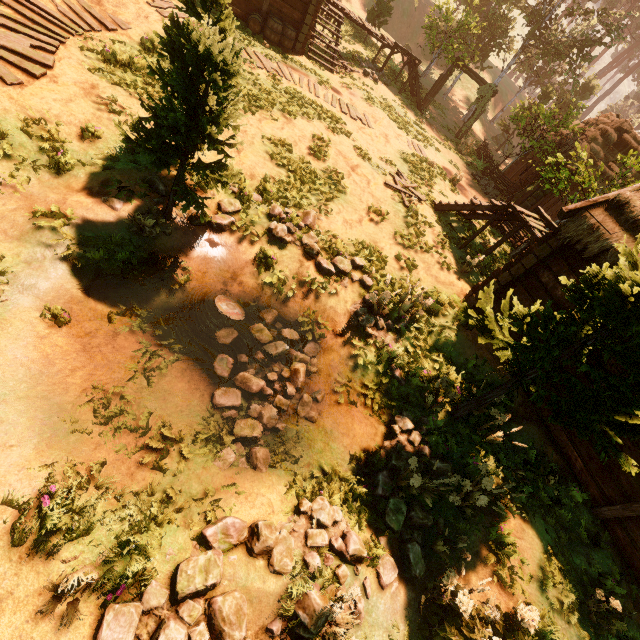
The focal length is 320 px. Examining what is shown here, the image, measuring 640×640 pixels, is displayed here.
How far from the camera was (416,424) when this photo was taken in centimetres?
747

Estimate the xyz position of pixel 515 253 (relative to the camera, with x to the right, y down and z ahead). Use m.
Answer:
(8.68, -2.95, 14.21)

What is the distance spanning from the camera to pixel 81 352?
17.5 ft

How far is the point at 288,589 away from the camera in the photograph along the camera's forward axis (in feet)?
14.1

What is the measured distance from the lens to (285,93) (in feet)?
40.8

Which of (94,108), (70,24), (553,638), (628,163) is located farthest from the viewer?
(628,163)

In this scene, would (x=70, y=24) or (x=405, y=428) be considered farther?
(x=70, y=24)

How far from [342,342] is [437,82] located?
2439 cm

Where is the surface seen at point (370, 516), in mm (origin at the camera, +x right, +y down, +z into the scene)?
(922, 3588, 5844)

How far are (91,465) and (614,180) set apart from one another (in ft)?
60.7

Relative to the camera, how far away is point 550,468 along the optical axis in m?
7.57

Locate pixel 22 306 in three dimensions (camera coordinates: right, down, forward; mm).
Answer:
(-4576, -208, 4922)

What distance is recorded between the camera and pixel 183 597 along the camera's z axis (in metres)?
3.85

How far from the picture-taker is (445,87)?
125 ft

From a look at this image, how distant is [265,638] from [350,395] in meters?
4.38

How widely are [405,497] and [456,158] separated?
21.2m

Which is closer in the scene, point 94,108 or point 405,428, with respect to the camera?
point 405,428

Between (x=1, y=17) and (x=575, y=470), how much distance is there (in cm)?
1725

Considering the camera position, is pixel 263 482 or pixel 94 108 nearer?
pixel 263 482

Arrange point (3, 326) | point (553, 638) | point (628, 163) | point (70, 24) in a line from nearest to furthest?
point (3, 326)
point (553, 638)
point (70, 24)
point (628, 163)

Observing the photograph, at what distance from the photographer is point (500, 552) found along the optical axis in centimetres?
615

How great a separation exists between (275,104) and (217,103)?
5.62 m

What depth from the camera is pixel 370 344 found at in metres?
8.35
